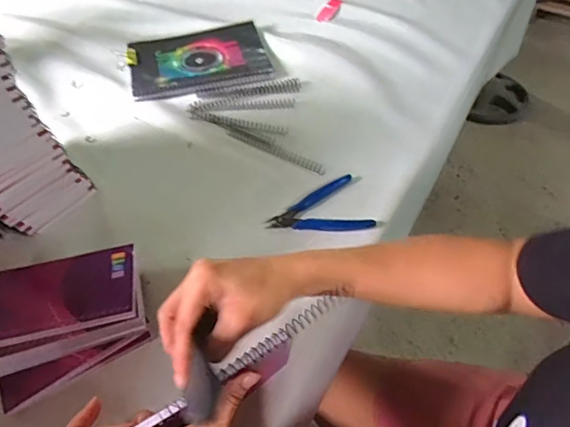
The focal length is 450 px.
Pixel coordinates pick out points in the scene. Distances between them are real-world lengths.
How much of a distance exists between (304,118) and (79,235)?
321 millimetres

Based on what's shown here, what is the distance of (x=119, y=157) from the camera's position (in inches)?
24.28

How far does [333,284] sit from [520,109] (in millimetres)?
1765

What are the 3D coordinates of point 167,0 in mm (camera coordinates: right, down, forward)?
(-214, -391, 848)

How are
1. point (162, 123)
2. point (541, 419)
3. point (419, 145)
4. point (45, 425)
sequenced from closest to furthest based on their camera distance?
point (541, 419) < point (45, 425) < point (419, 145) < point (162, 123)

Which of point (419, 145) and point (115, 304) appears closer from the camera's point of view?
point (115, 304)

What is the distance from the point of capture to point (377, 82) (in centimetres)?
68.9

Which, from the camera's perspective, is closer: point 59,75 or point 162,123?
point 162,123

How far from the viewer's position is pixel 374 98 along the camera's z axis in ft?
2.177

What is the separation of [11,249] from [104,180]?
128mm

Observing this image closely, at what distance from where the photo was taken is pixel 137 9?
2.766 ft

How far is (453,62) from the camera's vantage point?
0.710 m

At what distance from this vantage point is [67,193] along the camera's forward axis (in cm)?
54.6

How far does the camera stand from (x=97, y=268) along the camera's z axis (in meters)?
0.458

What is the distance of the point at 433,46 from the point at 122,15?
1.834ft

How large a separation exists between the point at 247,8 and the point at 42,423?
2.394 ft

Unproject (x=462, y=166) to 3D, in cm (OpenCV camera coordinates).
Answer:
(65.2, -17.4, 160.8)

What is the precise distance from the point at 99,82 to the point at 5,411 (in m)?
0.491

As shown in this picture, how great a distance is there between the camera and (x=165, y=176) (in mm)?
592

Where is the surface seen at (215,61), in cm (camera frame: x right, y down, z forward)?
(-10.9, -24.2, 72.7)

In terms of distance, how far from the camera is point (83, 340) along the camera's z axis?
424mm

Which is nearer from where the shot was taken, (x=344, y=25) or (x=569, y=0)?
(x=344, y=25)

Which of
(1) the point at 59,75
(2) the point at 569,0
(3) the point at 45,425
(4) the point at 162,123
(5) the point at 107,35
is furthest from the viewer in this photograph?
(2) the point at 569,0
